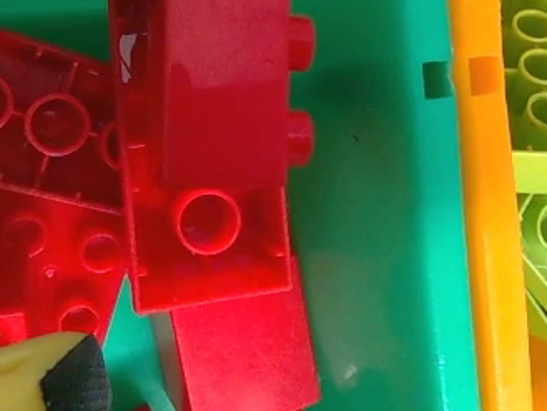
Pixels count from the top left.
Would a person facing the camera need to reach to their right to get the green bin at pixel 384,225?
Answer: no
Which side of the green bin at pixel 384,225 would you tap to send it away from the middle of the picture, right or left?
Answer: left
